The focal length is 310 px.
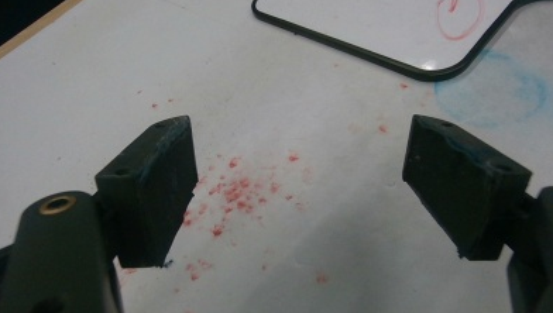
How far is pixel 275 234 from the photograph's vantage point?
0.441 feet

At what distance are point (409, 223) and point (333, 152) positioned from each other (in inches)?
1.84

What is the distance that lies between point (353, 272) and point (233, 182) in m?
0.071

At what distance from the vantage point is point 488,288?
0.102 metres

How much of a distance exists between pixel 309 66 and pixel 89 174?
14.8 centimetres

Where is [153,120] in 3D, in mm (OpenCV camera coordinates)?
(-79, -23, 198)

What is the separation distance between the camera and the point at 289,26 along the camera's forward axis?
0.663 ft

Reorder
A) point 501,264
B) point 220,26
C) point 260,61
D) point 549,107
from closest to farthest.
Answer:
1. point 501,264
2. point 549,107
3. point 260,61
4. point 220,26

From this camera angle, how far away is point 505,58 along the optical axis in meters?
0.146

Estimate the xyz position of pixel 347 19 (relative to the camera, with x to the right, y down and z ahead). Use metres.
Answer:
(0.044, -0.086, 0.189)

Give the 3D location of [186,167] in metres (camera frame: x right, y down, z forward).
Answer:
(-0.030, 0.004, 0.105)

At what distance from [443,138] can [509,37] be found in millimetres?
108

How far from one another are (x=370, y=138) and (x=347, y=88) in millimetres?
35

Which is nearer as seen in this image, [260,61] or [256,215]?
[256,215]

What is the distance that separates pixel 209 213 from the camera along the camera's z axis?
150 millimetres

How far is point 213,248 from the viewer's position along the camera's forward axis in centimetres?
13.9

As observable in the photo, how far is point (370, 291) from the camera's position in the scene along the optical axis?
0.368 ft

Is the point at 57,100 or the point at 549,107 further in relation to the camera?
the point at 57,100

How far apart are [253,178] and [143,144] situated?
0.228ft

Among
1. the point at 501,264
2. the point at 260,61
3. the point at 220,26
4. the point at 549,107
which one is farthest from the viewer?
the point at 220,26

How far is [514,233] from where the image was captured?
0.074 metres

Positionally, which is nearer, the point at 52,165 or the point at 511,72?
the point at 511,72

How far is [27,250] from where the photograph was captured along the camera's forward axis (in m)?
0.059
